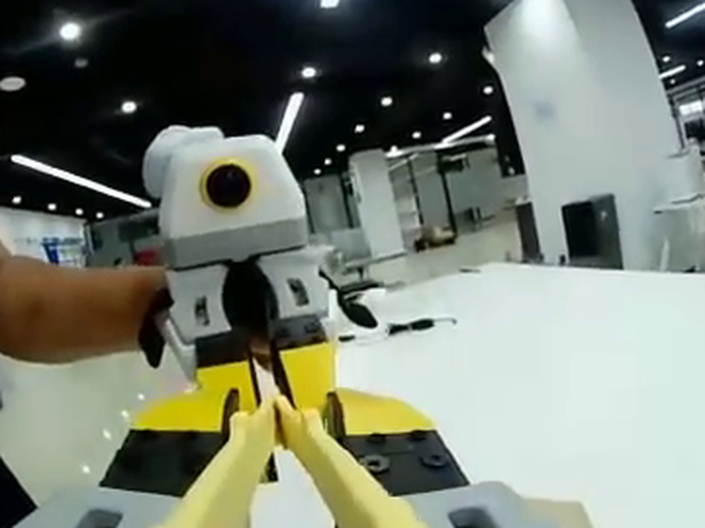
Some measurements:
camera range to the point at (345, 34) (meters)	3.21
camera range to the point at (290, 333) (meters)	0.17
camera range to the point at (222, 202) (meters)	0.20
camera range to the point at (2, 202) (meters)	4.53
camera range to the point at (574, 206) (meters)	2.55
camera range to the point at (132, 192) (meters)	5.37
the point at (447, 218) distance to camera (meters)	5.72
